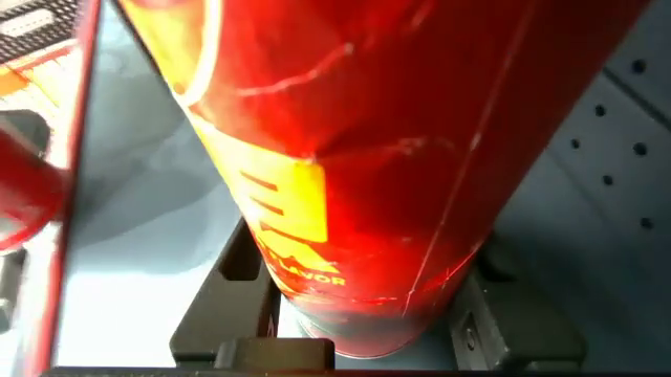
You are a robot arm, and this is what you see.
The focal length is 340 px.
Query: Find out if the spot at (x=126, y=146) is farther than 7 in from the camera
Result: yes
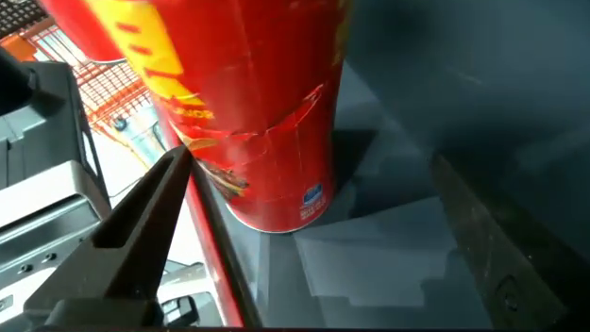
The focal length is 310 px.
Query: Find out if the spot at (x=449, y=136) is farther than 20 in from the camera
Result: no
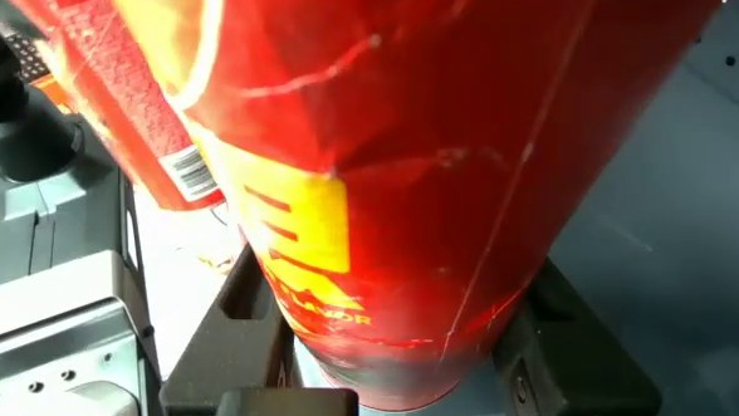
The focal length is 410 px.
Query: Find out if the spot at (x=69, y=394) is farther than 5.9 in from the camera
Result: yes
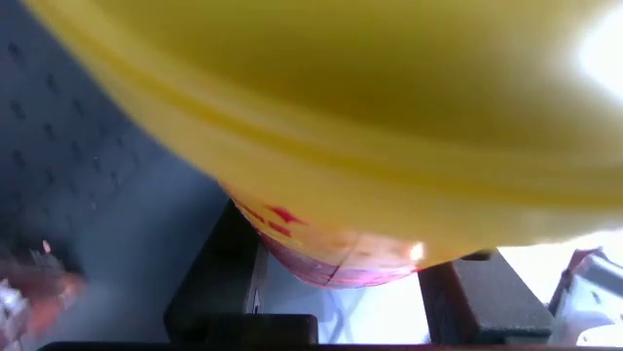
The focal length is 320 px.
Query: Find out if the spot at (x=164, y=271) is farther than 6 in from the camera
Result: yes
